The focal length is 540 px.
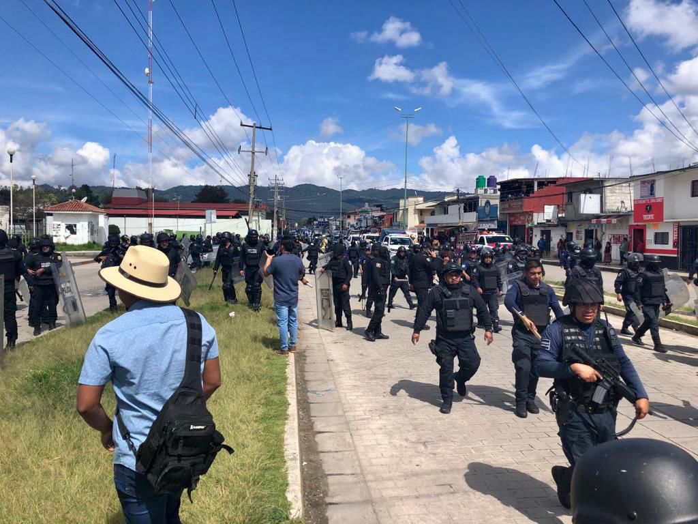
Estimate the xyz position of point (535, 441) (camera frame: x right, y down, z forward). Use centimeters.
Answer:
(179, 172, 521)

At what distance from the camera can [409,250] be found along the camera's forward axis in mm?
17281

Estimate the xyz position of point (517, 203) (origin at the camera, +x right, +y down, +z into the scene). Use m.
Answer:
(15.61, -5.41, 50.38)

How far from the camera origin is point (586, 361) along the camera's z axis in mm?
3289

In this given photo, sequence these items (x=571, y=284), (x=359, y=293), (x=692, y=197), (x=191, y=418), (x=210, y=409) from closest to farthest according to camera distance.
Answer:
(x=191, y=418) < (x=571, y=284) < (x=210, y=409) < (x=359, y=293) < (x=692, y=197)

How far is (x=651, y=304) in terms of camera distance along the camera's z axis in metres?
9.09

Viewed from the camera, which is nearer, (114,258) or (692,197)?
(114,258)

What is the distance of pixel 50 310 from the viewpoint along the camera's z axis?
10.4 m

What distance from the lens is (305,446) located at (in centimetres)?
512

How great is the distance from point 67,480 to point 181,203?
260 ft

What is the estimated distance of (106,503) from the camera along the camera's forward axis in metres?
3.47

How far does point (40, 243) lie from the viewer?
9.84 m

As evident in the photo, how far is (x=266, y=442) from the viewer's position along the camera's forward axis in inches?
187

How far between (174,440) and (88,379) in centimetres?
45

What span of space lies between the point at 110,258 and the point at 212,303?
319cm

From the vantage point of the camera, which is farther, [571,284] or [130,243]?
[130,243]

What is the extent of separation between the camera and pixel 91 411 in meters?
2.30

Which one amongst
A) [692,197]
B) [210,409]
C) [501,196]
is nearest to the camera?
[210,409]

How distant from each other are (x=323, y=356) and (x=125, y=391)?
6696 millimetres

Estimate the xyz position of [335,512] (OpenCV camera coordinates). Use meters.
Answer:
(-0.10, 1.80, 3.90)

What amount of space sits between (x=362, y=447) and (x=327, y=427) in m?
0.66

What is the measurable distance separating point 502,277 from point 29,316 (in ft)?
33.6
